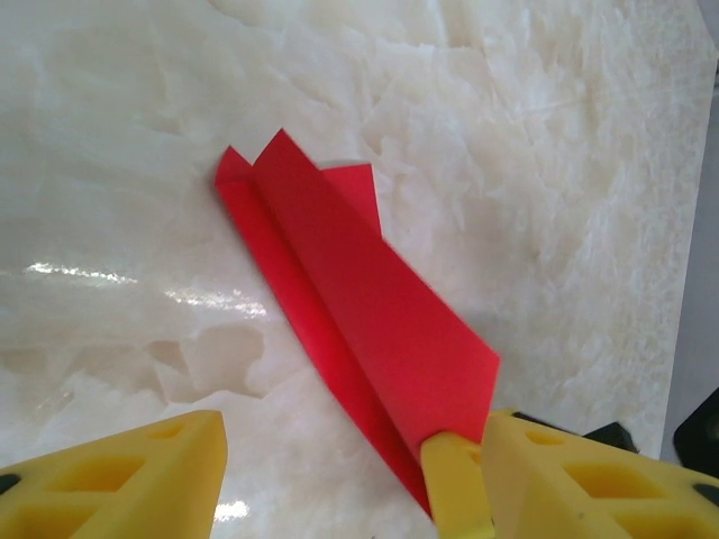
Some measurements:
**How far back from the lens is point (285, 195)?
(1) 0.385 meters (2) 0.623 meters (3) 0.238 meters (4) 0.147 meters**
(4) 0.147 meters

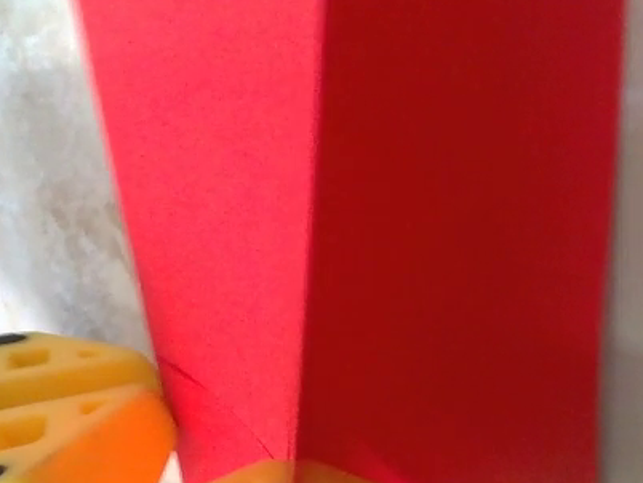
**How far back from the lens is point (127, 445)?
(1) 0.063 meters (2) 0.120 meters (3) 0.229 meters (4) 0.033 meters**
(2) 0.120 meters

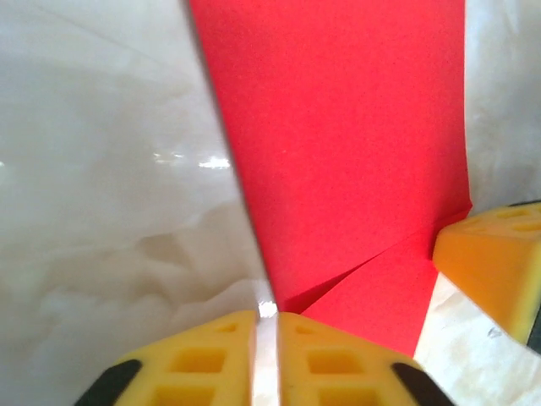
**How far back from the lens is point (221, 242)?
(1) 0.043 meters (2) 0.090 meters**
(2) 0.090 meters

